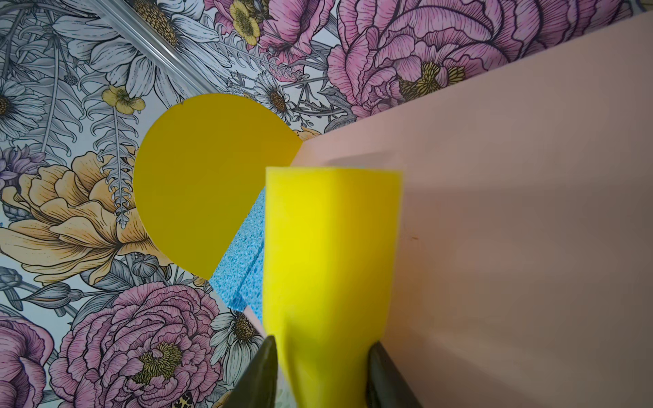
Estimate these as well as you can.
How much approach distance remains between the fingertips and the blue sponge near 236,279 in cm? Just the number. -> 9.6
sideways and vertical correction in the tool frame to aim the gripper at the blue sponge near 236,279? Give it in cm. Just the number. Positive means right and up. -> [-7.2, -5.1]
